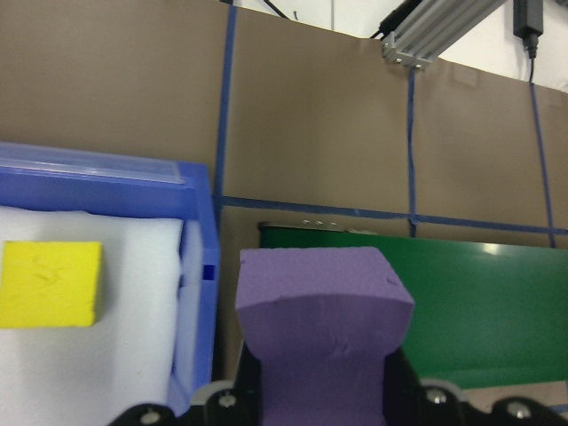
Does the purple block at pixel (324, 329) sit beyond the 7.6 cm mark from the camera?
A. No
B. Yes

B. Yes

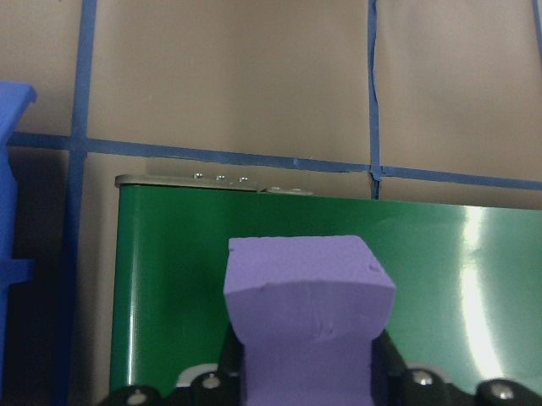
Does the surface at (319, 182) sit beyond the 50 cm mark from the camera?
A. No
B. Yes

A. No

